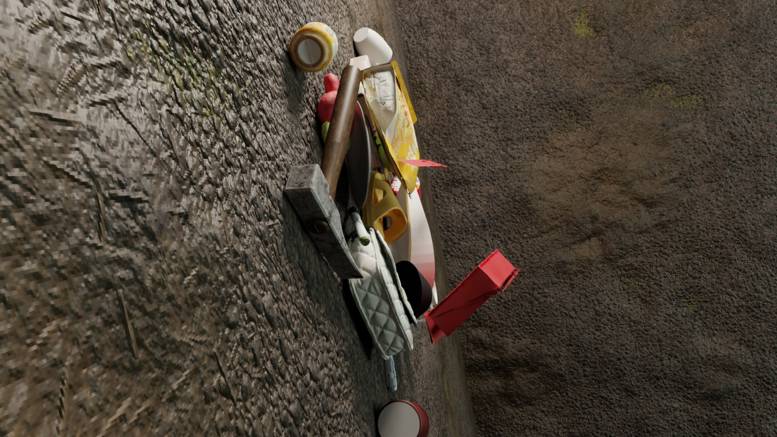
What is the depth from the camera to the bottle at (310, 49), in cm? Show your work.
Edge pixels: (313, 21), (313, 72)
Physical span across the view ≈ 7.3 cm
Apparent span = 72 - 21 = 51 px
Focal length ≈ 560 px
Depth = focal length · physical span / apparent span = 560 · 7.3 / 51 = 80.2 cm
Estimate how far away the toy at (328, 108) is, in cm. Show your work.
Edge pixels: (335, 75), (321, 138)
Physical span across the view ≈ 10.3 cm
Apparent span = √((335 - 321)² + (138 - 75)²) = 65 px
Depth = focal length · physical span / apparent span = 560 · 10.3 / 65 = 88.7 cm
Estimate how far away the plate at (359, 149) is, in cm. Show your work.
Edge pixels: (359, 104), (359, 210)
Physical span across the view ≈ 17.6 cm
Apparent span = 210 - 104 = 106 px
Depth = focal length · physical span / apparent span = 560 · 17.6 / 106 = 93.0 cm
